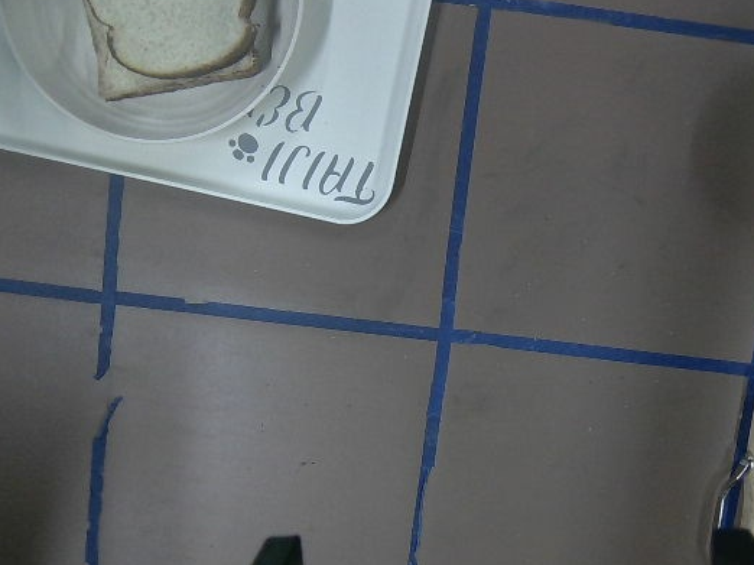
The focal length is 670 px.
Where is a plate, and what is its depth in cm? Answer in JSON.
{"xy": [48, 29], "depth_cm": 46.5}
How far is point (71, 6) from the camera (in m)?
0.465
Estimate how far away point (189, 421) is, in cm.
49.5
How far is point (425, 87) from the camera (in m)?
0.475
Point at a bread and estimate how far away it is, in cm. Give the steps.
Position in the image: (148, 55)
Endpoints: (89, 30), (248, 16)
Size in pixels = sqrt((248 - 89)^2 + (30 - 16)^2) = 160 px
Real size: about 10.5 cm
Depth = focal length * real size / size in pixels = 670 * 10.5 / 160 = 44.0 cm
